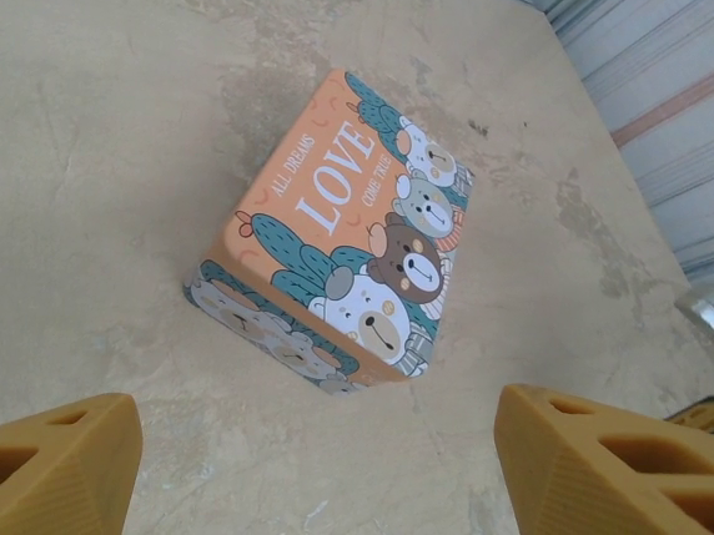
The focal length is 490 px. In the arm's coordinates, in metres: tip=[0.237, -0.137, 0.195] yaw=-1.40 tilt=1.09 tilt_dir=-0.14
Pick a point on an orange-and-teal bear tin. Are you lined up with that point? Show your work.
Orange-and-teal bear tin: at (327, 267)
Spot straight below the gripper: (120, 476)
Offset right in the picture: about 0.069 m
Offset up in the picture: about 0.096 m
Picture right, in the arm's axes = (cos(yaw), sin(yaw)) = (cos(-1.40), sin(-1.40)) = (0.170, -0.985)
Picture up, in the arm's axes = (-sin(yaw), cos(yaw)) = (0.985, 0.170)
Move = offset right * picture right + offset up * picture up = 0.069 * (0.170, -0.985) + 0.096 * (0.985, 0.170) = (0.106, -0.052) m
Goal = tip + move = (0.237, -0.137) + (0.106, -0.052) = (0.343, -0.189) m
Distance to move = sqrt(0.106^2 + (-0.052)^2) = 0.118 m
Lined up (within 0.02 m)? 0.118 >= 0.02, so no
